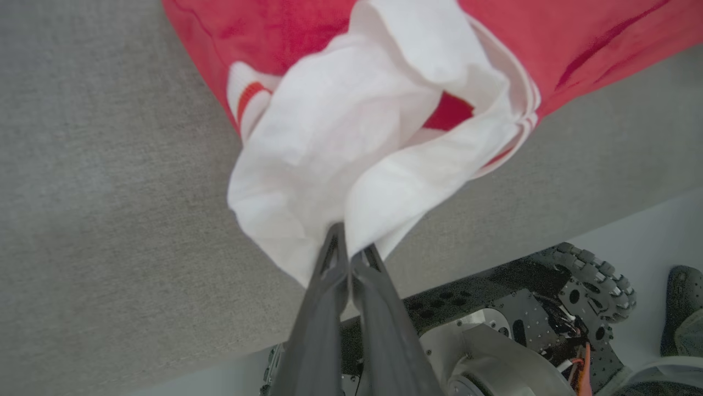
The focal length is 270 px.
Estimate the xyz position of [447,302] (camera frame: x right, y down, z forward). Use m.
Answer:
(0.151, 0.174, 0.412)

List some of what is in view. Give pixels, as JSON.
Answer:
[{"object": "white sleeve", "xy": [341, 137]}]

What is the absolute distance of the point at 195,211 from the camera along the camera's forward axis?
0.445 ft

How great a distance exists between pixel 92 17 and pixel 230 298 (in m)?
0.152

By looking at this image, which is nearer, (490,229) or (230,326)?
(230,326)

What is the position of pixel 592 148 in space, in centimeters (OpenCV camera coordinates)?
(19.1, -3.3, 20.4)

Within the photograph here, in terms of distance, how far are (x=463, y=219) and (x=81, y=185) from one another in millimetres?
219

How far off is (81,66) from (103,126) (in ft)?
0.093

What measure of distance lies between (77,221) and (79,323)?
57 mm

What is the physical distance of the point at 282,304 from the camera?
0.157 metres

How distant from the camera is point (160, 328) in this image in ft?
0.471

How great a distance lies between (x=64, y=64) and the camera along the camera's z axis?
115 millimetres

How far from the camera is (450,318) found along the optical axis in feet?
1.279

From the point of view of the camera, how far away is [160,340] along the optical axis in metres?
0.145

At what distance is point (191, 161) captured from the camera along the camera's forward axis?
131mm

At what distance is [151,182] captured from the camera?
0.129 meters

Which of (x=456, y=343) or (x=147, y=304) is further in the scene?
(x=456, y=343)

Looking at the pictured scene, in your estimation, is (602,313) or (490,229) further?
(602,313)
